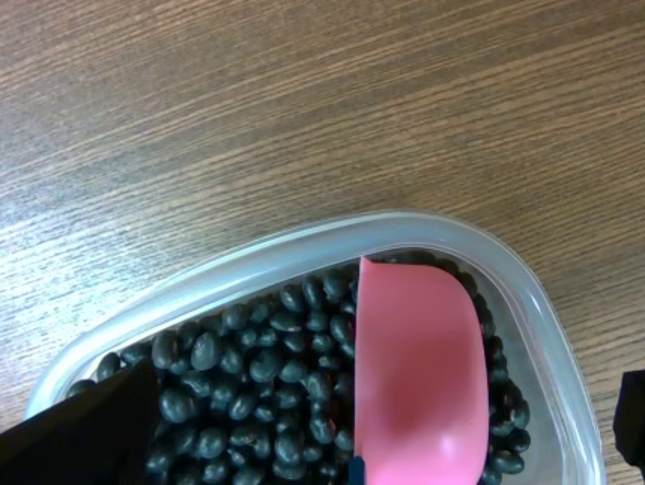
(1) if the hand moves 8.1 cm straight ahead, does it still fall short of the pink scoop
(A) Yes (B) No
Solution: (B)
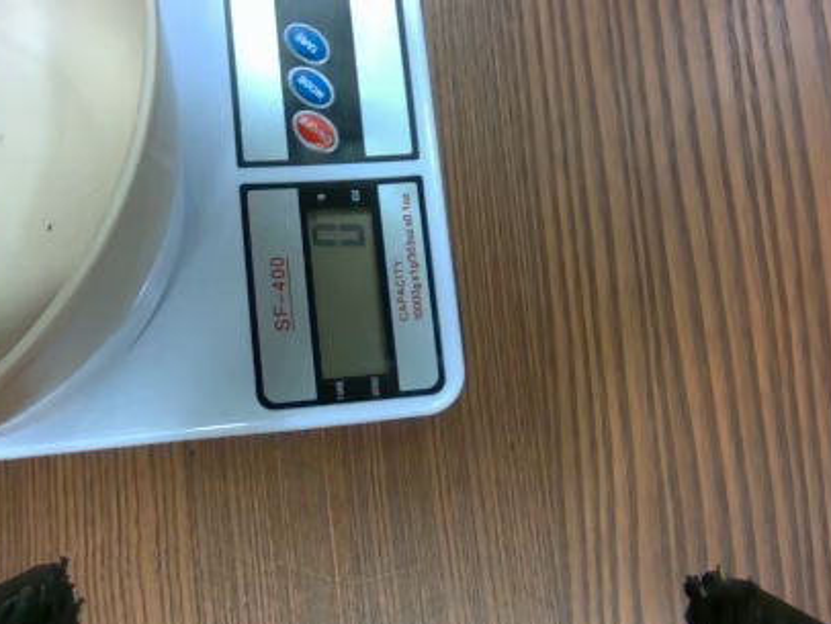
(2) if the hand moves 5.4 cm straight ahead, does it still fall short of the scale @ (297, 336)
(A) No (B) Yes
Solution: (B)
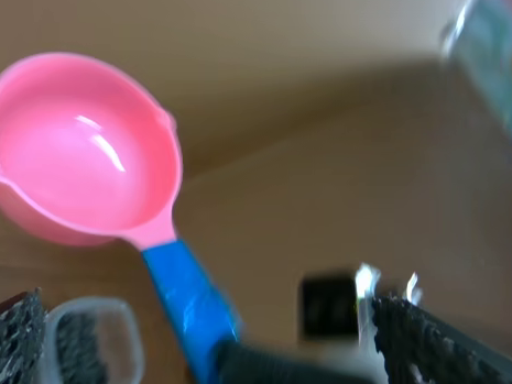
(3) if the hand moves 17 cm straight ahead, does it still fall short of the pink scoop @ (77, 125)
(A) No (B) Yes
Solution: (A)
